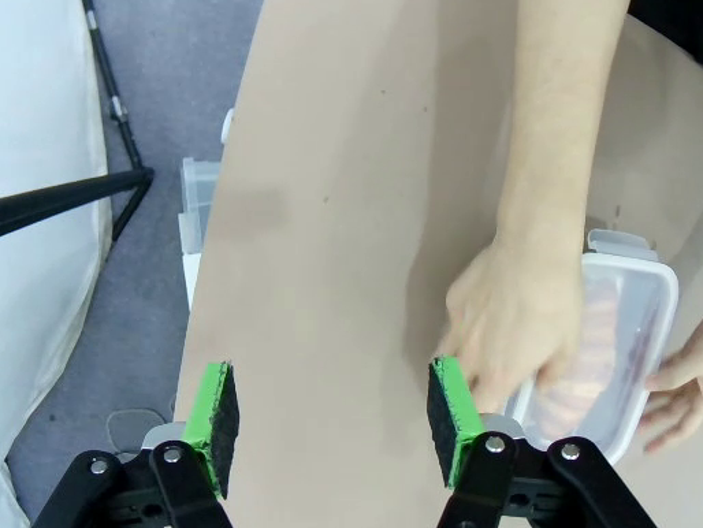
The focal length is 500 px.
### Give me the range from the camera to the point at (189, 397).
A. 370 mm B. 635 mm
A

### Give me the range from the camera to the point at (157, 352).
A. 1405 mm B. 8018 mm C. 4487 mm D. 2511 mm
A

### Give me the range from the camera to the point at (6, 255).
A. 819 mm B. 1644 mm C. 408 mm D. 203 mm
A

